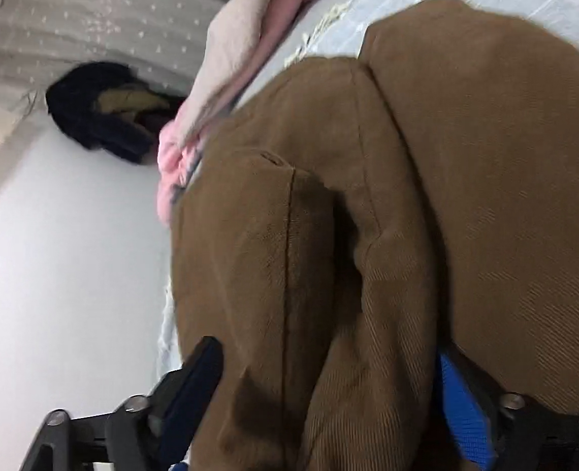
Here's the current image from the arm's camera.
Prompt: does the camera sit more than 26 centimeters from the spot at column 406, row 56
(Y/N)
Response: N.

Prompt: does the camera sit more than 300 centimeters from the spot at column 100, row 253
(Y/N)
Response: N.

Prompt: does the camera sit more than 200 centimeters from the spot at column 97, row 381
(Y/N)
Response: N.

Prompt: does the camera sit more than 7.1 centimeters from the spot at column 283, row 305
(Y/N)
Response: Y.

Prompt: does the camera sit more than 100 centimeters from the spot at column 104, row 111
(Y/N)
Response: Y.

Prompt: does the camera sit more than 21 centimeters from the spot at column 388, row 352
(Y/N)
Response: N.

